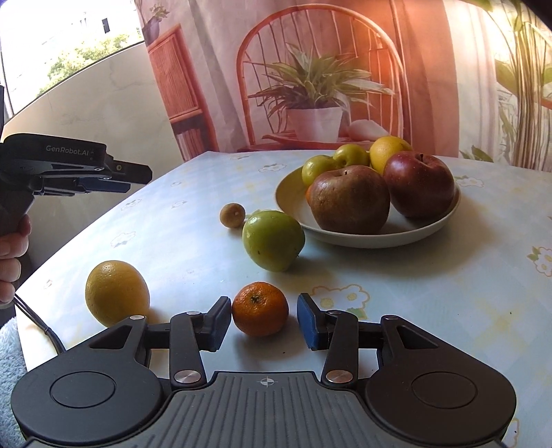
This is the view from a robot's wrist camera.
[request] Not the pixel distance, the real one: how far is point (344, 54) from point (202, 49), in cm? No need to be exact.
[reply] about 38cm
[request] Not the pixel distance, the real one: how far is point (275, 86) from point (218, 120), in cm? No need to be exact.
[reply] about 21cm
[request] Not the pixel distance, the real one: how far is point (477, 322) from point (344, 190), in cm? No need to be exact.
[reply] about 13cm
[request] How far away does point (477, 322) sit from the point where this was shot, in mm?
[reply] about 115mm
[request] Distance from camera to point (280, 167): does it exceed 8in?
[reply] yes
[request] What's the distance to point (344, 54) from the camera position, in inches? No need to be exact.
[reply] about 16in
